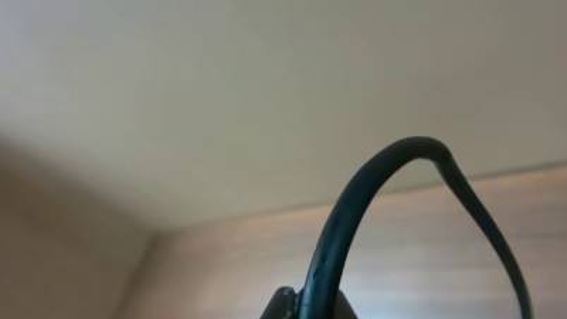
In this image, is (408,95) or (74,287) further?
(74,287)

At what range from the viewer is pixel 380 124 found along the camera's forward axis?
0.613 meters

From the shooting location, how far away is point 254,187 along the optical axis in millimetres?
881

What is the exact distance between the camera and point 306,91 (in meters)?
0.602

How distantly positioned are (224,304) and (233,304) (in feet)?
0.080

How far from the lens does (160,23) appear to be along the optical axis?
567 mm

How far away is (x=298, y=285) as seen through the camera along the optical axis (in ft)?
2.554

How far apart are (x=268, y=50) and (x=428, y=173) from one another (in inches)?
12.28

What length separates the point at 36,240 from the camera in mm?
1062

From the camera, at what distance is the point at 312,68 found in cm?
56.2

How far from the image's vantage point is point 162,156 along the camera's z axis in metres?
0.871

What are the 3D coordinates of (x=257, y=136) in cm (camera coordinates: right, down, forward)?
(-4.0, -3.6, 72.7)

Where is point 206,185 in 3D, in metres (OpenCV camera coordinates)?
(-0.151, 0.050, 0.926)

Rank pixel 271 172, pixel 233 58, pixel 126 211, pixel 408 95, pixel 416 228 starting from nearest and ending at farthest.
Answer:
1. pixel 408 95
2. pixel 233 58
3. pixel 416 228
4. pixel 271 172
5. pixel 126 211

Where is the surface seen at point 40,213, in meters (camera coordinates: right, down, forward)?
(-0.548, 0.121, 1.078)

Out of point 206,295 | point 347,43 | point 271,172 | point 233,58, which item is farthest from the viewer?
point 206,295

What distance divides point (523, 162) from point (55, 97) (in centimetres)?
74.2

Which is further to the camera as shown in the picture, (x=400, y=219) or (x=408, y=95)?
(x=400, y=219)

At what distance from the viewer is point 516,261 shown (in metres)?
0.545

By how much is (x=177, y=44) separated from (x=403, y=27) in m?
0.288

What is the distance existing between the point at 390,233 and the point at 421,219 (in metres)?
0.054

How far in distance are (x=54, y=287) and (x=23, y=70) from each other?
0.543 metres

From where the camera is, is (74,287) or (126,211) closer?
(74,287)
